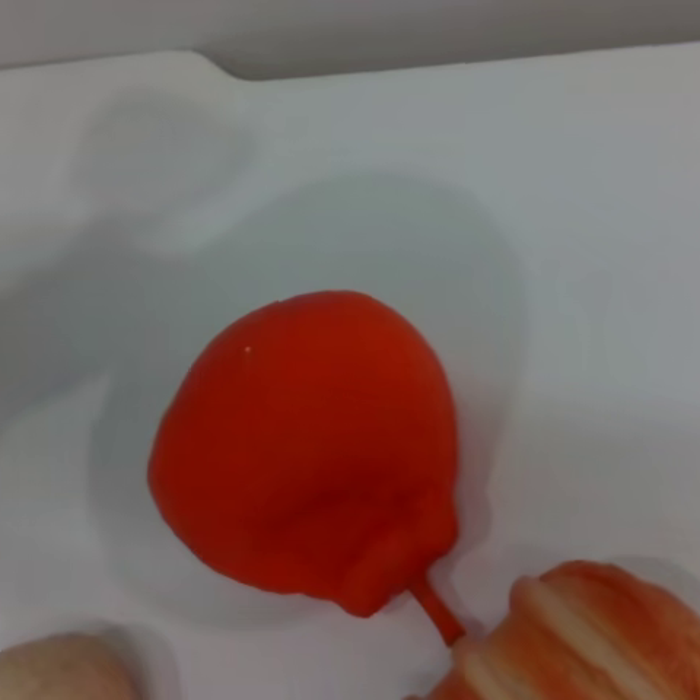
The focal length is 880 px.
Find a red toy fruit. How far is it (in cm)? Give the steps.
Location: (302, 473)
Opposite edges: (292, 593), (377, 300)
Size in pixels = √((377 - 292)² + (593 - 300)²) = 305 px
Physical size ≈ 8.0 cm
Depth = focal length · physical size / size in pixels = 880 · 8.0 / 305 = 23.1 cm
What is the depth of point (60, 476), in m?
0.312
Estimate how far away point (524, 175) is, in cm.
29.6
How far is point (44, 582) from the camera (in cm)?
29.1
